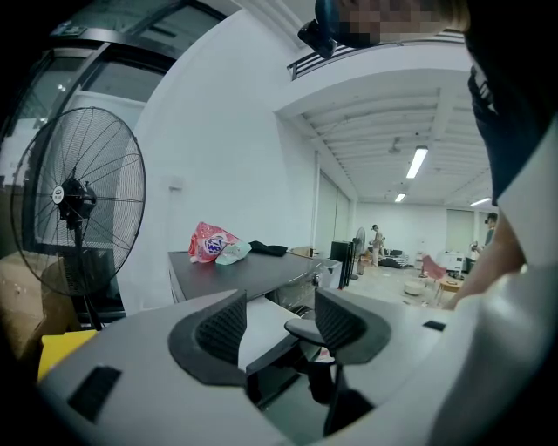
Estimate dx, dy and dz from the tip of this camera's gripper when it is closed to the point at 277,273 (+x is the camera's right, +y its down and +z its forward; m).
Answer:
(-0.018, 0.123, 0.333)

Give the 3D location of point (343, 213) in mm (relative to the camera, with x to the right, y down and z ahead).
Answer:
(2095, -337, 4151)

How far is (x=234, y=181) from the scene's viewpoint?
3.504 feet

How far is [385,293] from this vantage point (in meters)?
2.040

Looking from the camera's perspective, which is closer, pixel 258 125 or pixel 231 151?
pixel 231 151

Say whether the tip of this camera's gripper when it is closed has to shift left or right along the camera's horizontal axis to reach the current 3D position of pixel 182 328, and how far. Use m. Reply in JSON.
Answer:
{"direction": "left", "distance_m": 0.059}

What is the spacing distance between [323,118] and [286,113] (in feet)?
2.188

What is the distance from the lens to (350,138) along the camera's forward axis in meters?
1.951

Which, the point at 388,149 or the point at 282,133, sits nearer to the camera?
the point at 282,133

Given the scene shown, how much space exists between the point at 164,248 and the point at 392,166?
13.266 feet

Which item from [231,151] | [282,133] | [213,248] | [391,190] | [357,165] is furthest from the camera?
[391,190]

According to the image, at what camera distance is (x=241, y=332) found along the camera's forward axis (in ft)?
0.312

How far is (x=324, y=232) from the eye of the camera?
9.868ft

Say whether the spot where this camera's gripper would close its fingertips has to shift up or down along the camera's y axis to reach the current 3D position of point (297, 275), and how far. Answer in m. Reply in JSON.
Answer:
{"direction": "down", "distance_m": 0.127}

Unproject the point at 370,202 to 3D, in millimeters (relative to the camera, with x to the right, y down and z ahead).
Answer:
(3443, -817, 4401)

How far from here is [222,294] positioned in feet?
0.311

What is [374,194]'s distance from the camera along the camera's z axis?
4.152 metres

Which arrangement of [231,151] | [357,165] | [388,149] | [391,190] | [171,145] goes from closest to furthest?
[171,145] < [231,151] < [388,149] < [357,165] < [391,190]

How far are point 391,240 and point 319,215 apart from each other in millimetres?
3501

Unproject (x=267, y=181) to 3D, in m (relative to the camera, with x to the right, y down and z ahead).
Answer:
(-0.142, -0.452, 1.358)

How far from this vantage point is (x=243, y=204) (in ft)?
3.807

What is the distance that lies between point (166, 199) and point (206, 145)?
1.623 ft

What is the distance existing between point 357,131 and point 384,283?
3316 mm

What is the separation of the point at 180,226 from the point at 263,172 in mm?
927

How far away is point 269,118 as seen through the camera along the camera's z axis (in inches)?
51.28

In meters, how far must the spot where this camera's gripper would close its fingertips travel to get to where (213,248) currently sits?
0.456

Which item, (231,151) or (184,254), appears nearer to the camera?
(184,254)
